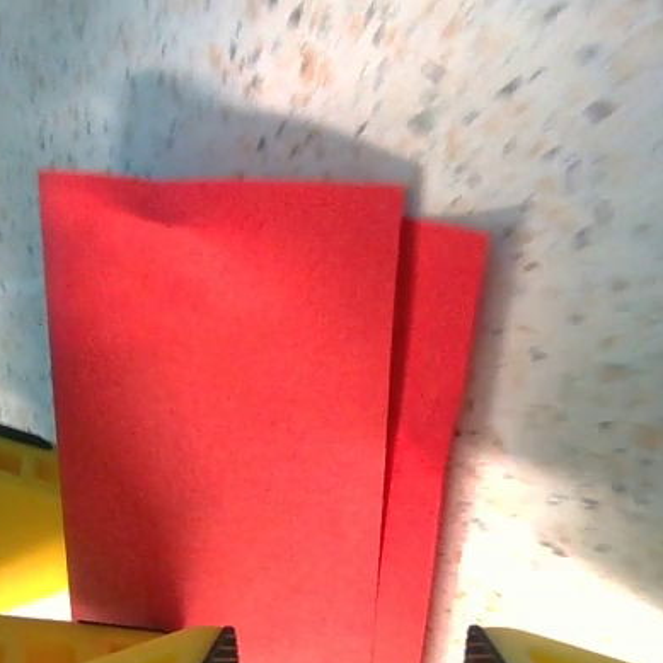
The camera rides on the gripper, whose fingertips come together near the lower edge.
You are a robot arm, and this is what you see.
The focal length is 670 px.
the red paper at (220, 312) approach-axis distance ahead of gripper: 0.05 m
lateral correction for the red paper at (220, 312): left
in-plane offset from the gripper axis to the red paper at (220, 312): left: 0.02 m, up: 0.03 m
